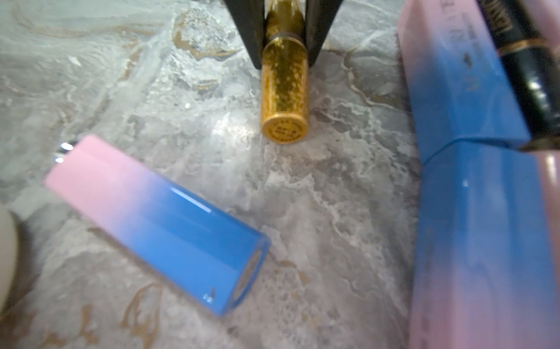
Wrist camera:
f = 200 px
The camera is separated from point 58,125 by 9.4 centimeters.
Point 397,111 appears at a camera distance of 7.8 centimeters.
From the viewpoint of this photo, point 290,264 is 6.2 centimeters away.
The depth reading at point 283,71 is 7.1 centimeters.
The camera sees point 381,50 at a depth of 9.1 centimeters.
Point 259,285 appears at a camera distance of 6.1 centimeters.
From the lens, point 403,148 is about 7.2 centimeters away.
